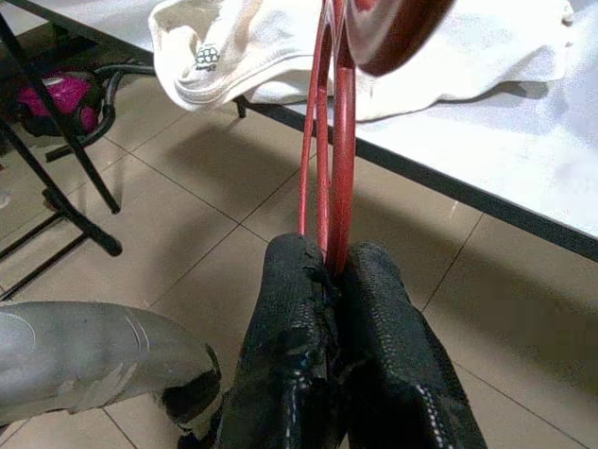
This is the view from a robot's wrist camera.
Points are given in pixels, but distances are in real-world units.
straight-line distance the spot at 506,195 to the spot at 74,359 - 35.5 centimetres.
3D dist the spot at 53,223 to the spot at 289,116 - 125.5 centimetres.
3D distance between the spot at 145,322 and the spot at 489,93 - 39.4 centimetres.
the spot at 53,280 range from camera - 108.9 centimetres.
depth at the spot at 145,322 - 41.8 centimetres.
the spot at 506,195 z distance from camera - 22.2 centimetres.
